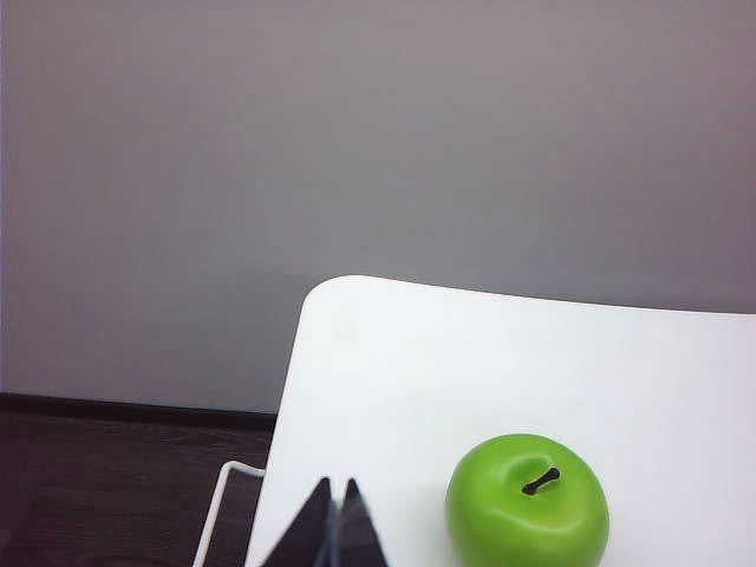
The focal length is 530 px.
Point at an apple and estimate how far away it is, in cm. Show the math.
Pixel: (526, 502)
Opposite edges: (445, 500), (605, 500)
Size in the image = 605 - 445 = 160 px
Physical size ≈ 7.6 cm
Depth = focal length × physical size / size in the image = 530 × 7.6 / 160 = 25.2 cm
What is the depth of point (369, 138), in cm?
75.5
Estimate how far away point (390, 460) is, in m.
0.342
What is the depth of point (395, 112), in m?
0.731
